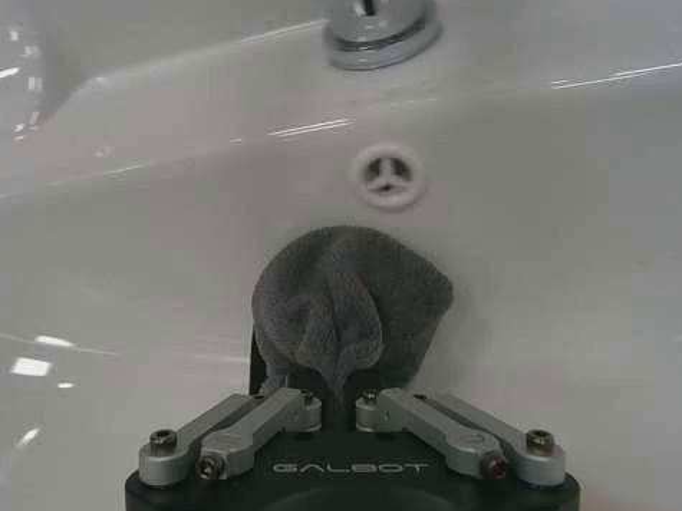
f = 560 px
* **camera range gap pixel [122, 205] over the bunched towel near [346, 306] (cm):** 4.5
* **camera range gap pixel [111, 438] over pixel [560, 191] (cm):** 3.7
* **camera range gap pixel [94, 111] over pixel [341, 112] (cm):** 6.4
